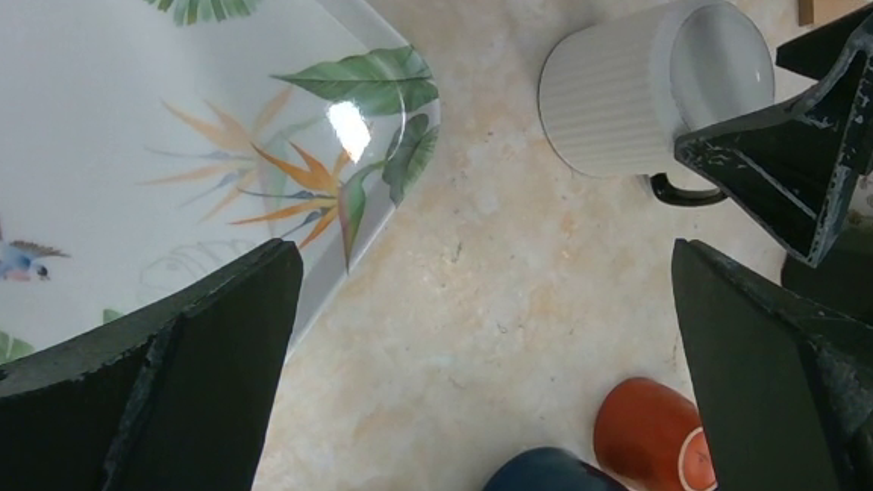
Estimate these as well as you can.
(1) Taking the handle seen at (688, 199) as zero, is the gripper's sideways error toward the camera's right or left?
[A] left
[B] right
Solution: A
(2) Where should a robot be, left or right of the handle, to push it away from the side edge of the picture it's nearest?
[A] left
[B] right
Solution: B
(3) Would the leaf-printed tray seen at (131, 100) be cut away before the middle if you cropped the photo bit by bit from its right side?
[A] yes
[B] no
Solution: B
